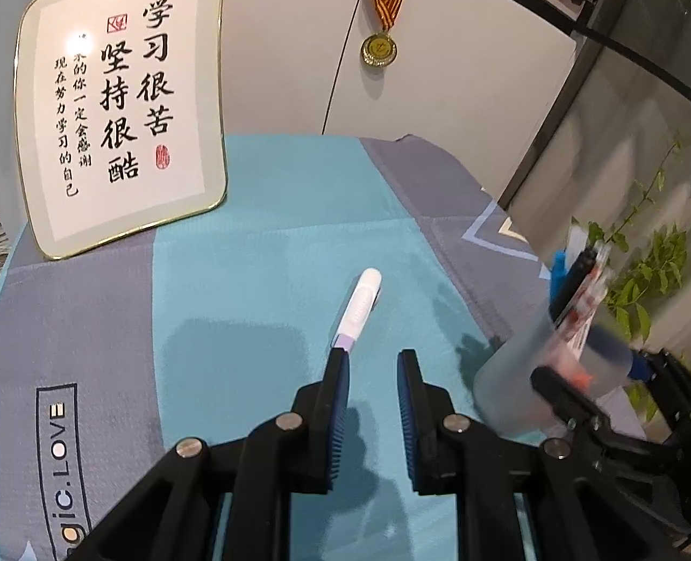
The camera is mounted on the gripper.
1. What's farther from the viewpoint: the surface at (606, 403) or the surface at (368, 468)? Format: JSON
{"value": "surface at (606, 403)"}
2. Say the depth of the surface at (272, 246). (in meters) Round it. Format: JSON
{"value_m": 0.27}
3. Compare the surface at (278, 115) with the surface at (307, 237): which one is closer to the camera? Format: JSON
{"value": "surface at (307, 237)"}
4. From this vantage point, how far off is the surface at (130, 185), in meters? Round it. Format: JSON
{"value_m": 0.23}
